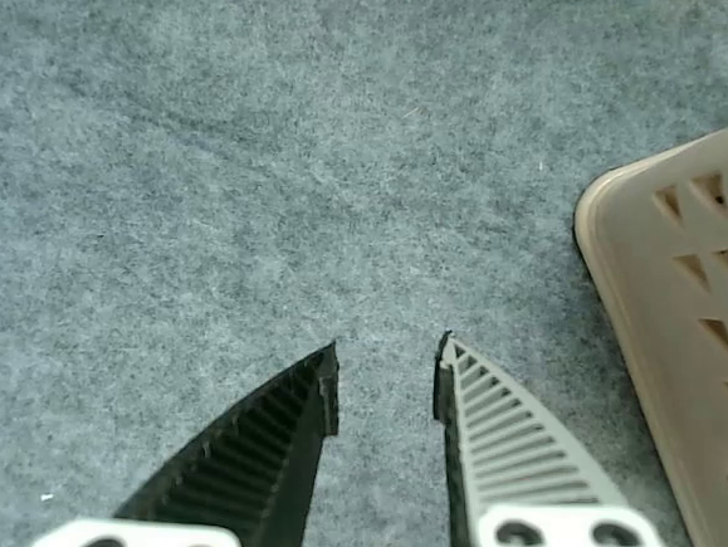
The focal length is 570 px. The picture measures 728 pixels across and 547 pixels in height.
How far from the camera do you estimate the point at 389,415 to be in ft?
0.568

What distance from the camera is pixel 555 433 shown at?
9.1cm

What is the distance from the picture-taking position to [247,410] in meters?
0.109

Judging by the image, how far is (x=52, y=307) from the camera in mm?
175

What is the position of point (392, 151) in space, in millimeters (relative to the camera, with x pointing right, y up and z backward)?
(9, 38, -177)

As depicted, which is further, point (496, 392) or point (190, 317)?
point (190, 317)

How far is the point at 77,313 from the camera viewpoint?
0.175 meters

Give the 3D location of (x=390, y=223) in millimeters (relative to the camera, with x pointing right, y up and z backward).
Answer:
(8, 16, -176)

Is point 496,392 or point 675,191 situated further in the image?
point 675,191

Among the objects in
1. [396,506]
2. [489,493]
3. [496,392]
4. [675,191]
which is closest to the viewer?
[489,493]

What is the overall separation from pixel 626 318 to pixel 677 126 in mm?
63

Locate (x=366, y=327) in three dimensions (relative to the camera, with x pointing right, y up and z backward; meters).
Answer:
(0.001, -0.017, -0.174)

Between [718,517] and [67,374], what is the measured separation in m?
0.190

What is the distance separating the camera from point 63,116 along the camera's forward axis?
177 mm

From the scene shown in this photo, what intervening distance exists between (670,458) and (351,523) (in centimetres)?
9.6

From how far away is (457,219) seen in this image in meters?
0.176

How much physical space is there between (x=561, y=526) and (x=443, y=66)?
14.4cm

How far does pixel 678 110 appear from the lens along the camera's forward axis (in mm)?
177

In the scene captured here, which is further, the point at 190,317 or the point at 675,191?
the point at 190,317

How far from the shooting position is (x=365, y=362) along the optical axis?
17.4 cm

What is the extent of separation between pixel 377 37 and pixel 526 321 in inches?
3.92

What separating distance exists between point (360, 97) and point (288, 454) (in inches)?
4.59

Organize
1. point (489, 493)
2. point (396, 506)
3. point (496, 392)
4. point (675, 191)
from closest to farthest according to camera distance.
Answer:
point (489, 493)
point (496, 392)
point (675, 191)
point (396, 506)
